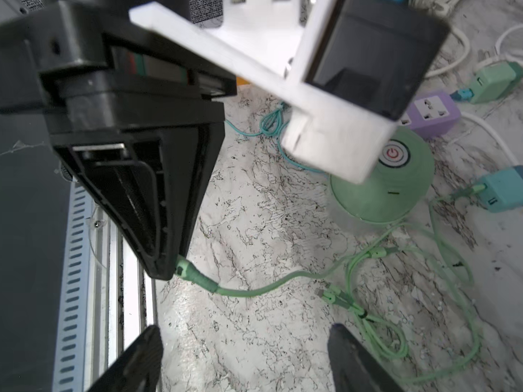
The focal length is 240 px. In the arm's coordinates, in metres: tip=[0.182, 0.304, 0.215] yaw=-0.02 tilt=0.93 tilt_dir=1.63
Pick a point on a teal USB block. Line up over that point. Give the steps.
Teal USB block: pixel (513, 189)
Where the gripper would land: (265, 335)
Error right in the image ≈ 0.291 m
Error up in the image ≈ 0.143 m
Image right, in the arm's axes = (cos(yaw), sin(yaw)) = (cos(-0.02), sin(-0.02)) = (1.000, -0.020)
Image up, in the arm's axes = (-sin(yaw), cos(yaw)) = (0.020, 1.000)
Move = error right × image right + error up × image up = 0.291 × (1.000, -0.020) + 0.143 × (0.020, 1.000) = (0.294, 0.137) m
Target = tip + move = (0.182, 0.304) + (0.294, 0.137) = (0.476, 0.441) m
Length of the move = √(0.294² + 0.137²) = 0.324 m
Lined up already (within 0.02 m)? 0.324 ≥ 0.02, so no
